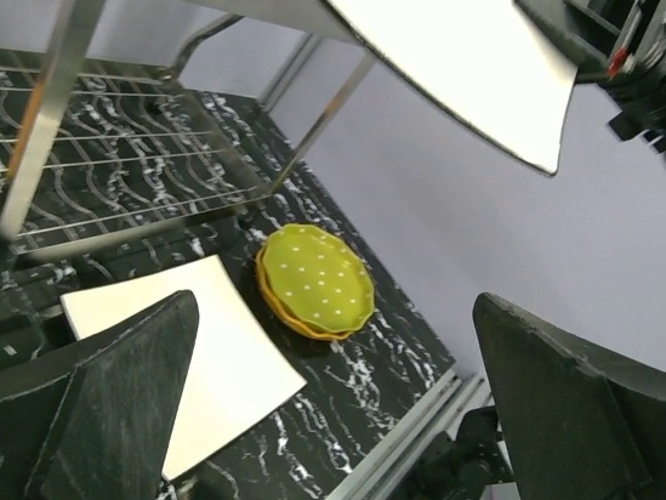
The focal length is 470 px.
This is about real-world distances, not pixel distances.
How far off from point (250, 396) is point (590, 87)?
670 mm

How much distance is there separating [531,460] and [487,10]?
24.8cm

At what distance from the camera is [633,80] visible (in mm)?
345

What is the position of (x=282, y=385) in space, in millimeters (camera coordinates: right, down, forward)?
(-61, 162, 571)

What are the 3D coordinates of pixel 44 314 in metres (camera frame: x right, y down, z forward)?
(-0.287, 0.065, 0.475)

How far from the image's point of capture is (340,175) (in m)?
0.99

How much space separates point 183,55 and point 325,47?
0.33m

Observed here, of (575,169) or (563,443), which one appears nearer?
(563,443)

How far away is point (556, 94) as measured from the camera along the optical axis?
0.31 metres

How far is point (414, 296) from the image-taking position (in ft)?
3.09

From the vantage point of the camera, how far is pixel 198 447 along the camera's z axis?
0.46 meters

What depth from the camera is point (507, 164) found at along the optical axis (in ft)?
2.64

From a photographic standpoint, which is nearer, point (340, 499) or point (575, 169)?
point (340, 499)

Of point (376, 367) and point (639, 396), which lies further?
point (376, 367)

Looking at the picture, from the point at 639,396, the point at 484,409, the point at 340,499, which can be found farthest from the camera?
the point at 484,409

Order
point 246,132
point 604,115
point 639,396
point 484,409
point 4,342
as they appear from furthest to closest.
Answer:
point 246,132, point 604,115, point 484,409, point 4,342, point 639,396

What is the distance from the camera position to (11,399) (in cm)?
6.5

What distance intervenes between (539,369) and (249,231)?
26.56 inches

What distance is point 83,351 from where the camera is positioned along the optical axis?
94mm

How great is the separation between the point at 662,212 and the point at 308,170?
0.64m

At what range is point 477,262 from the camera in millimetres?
865

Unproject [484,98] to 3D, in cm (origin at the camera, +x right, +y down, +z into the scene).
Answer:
(9.0, -8.9, 27.5)

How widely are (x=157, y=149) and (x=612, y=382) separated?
75.1 cm
